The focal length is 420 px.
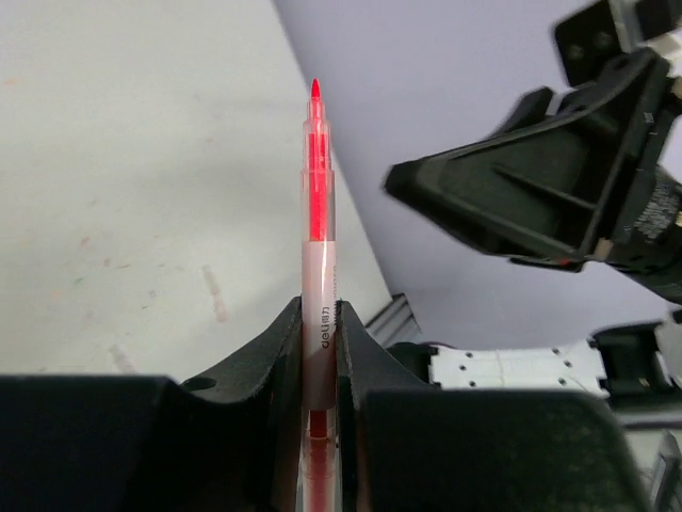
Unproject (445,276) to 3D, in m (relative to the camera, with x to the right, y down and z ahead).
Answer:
(0.205, 0.035, 0.803)

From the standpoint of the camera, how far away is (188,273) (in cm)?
46.0

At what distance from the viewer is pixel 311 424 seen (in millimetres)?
118

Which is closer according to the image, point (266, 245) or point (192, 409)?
point (192, 409)

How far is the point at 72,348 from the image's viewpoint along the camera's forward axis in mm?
347

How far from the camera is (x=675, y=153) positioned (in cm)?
55.1

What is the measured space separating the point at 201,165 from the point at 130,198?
0.12 m

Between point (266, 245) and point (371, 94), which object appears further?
point (371, 94)

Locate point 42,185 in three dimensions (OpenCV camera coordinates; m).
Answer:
(-0.262, -0.065, 0.363)

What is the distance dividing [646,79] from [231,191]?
0.46 metres

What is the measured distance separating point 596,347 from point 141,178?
54.8 cm

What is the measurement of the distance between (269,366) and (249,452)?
0.096 ft

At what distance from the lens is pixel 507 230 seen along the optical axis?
7.08 inches

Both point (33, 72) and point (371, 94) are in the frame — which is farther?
point (371, 94)

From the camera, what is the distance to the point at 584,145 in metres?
0.19

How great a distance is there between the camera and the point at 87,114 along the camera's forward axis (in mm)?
416

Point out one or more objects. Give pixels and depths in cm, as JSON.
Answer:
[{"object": "red pen", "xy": [318, 203], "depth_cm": 11.6}]

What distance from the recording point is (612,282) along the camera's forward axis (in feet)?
2.19
